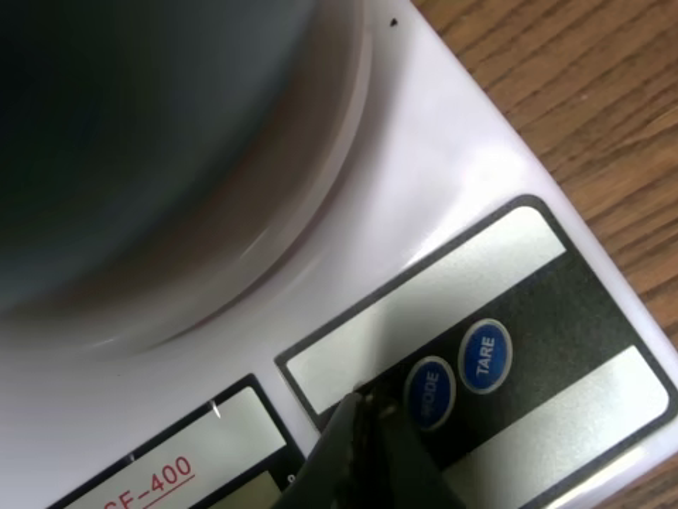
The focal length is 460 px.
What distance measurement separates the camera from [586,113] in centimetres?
11.8

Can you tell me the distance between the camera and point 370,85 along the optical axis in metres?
0.108

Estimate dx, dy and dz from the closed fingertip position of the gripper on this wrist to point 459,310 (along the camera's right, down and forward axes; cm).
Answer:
(1.9, -2.2, 0.2)

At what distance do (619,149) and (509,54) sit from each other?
4.0 cm

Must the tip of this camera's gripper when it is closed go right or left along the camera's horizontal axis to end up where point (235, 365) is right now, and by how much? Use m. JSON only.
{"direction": "left", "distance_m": 0.030}

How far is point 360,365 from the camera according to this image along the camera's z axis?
0.100 metres

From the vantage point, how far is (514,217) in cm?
9.7

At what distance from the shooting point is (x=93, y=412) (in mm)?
110

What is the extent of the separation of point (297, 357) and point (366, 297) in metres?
0.020

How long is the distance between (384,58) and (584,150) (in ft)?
0.190

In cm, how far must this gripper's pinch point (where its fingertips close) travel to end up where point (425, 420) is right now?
1.2

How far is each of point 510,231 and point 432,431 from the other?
46mm

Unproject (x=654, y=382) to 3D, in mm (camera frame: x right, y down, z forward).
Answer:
(65, 26, 89)

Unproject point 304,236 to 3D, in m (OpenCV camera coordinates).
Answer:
(-0.008, -0.004, 0.105)

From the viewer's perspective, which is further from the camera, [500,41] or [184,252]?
[500,41]

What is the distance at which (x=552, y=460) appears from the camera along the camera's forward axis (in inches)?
3.59

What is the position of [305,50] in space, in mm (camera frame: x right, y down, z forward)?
(-7, -43, 98)

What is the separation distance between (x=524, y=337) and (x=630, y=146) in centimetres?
6.2

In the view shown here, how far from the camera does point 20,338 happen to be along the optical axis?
0.113 meters

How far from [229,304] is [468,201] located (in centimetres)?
5.9

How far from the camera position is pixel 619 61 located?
0.390 feet

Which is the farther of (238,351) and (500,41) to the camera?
(500,41)

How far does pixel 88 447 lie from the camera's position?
109 mm

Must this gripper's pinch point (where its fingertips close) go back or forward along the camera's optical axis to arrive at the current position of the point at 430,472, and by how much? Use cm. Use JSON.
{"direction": "back", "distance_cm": 3.3}

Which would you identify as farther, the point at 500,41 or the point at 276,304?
the point at 500,41
